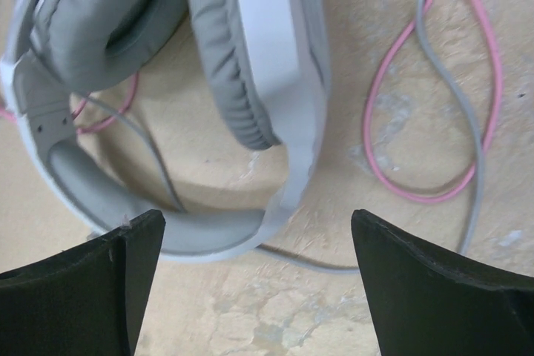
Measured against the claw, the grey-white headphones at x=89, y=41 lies left.
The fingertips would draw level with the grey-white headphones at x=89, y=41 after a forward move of 7.5 centimetres.
